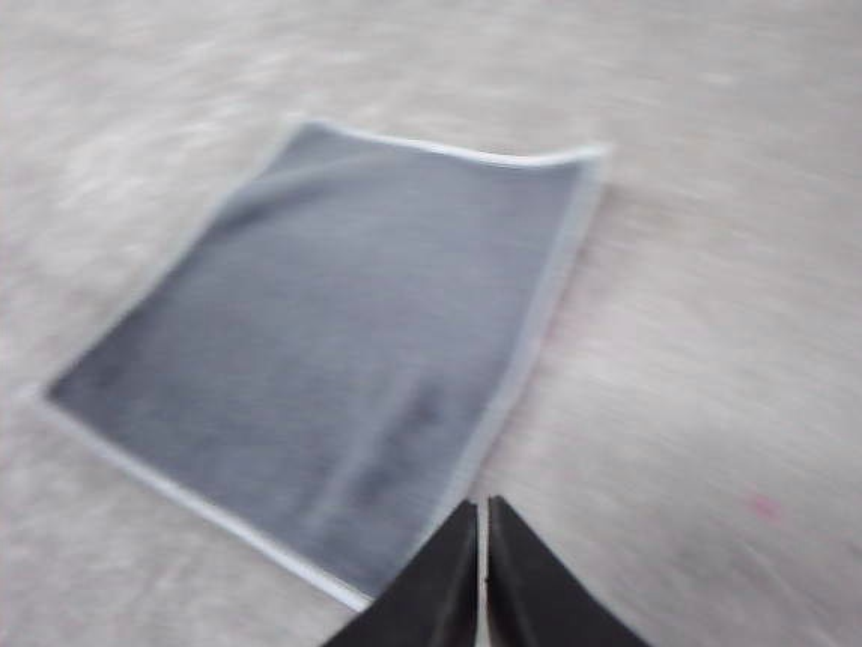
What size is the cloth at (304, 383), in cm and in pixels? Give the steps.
True size ≈ 25.7 cm
Endpoints: (196, 512), (498, 155)
Size in pixels = √((498 - 196)² + (512 - 155)²) = 468 px
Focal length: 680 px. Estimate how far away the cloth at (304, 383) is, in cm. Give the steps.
Depth = focal length × true size / size in pixels = 680 × 25.7 / 468 = 37.3 cm
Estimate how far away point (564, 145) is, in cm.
40.6
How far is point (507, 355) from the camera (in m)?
0.331
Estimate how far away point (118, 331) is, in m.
0.377
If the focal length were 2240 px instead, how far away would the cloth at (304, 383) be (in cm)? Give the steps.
Depth = focal length × true size / size in pixels = 2240 × 25.7 / 468 = 123.0 cm
